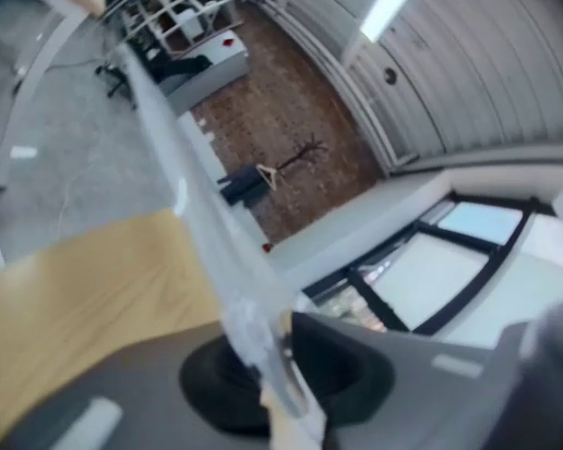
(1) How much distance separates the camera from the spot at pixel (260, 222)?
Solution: 253.1 cm
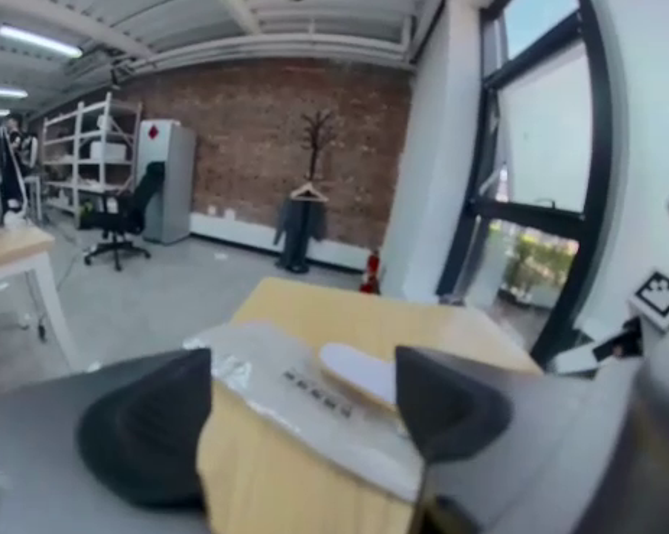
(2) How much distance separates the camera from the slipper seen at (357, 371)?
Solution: 26.9 cm
